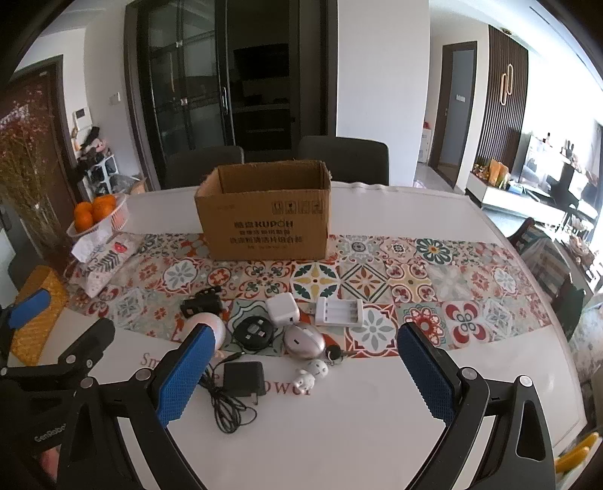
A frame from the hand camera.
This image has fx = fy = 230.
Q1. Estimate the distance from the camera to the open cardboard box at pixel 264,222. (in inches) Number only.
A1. 15.2

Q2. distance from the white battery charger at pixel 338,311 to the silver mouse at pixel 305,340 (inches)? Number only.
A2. 3.3

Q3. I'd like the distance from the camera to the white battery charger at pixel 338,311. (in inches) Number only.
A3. 14.0

